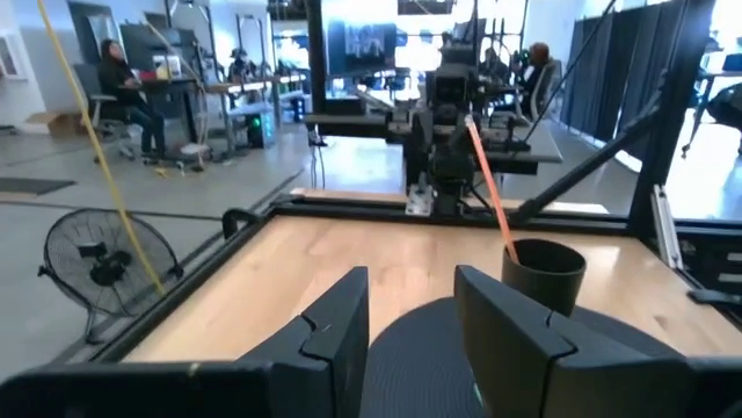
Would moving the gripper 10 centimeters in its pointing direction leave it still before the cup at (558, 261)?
Yes.

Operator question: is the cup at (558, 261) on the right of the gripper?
Yes.

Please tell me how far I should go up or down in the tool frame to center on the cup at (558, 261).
Down 12.7 centimeters.

